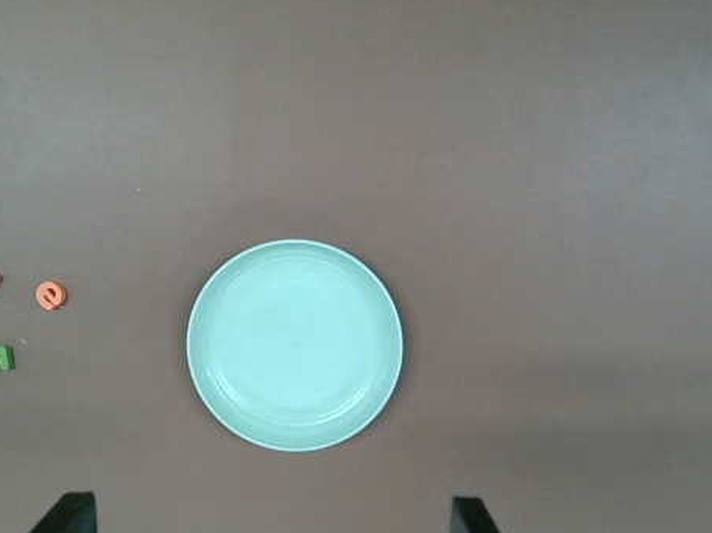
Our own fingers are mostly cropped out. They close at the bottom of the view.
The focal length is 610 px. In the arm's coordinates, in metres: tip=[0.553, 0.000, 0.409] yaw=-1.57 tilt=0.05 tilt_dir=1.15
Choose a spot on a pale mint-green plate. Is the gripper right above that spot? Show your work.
Pale mint-green plate: at (295, 326)
Where the gripper would land: (321, 312)
Error right in the picture ≈ -0.025 m
Error up in the picture ≈ -0.013 m
Picture right, in the arm's axes = (cos(yaw), sin(yaw)) = (cos(-1.57), sin(-1.57)) = (0.001, -1.000)
Picture up, in the arm's axes = (-sin(yaw), cos(yaw)) = (1.000, 0.001)
Move = error right * picture right + error up * picture up = -0.025 * (0.001, -1.000) + (-0.013) * (1.000, 0.001) = (-0.013, 0.025) m
Target = tip + move = (0.553, 0.000) + (-0.013, 0.025) = (0.540, 0.025) m
Length of the move = sqrt((-0.013)^2 + 0.025^2) = 0.028 m
Lined up (within 0.02 m)? 0.028 >= 0.02, so no
